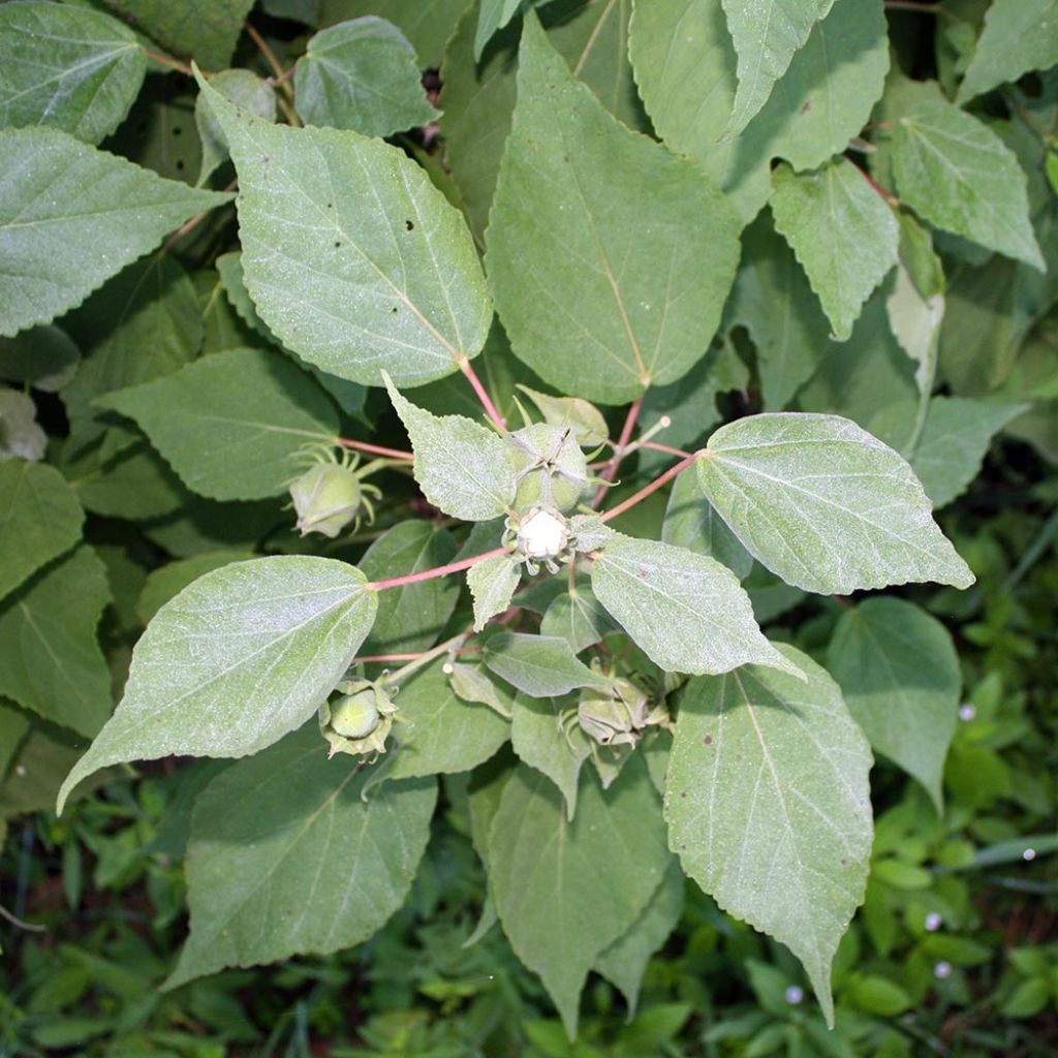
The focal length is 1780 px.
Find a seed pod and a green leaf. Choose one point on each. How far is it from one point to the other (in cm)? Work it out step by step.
Seed pod: pixel (548, 468), depth ≈ 52.8 cm
Green leaf: pixel (601, 241), depth ≈ 61.2 cm
Difference in the image plane ≈ 8.3 cm
Depth difference = 61.2 - 52.8 = 8.4 cm
Straight-line distance = √(difference in the image plane² + depth difference²) = √(8.3² + 8.4²) = 11.8 cm
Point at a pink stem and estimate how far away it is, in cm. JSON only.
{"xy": [435, 571], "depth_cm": 54.1}
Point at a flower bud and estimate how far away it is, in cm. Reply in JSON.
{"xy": [358, 719], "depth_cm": 54.6}
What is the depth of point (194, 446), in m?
0.676
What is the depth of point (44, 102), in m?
0.620
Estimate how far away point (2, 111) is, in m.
0.611
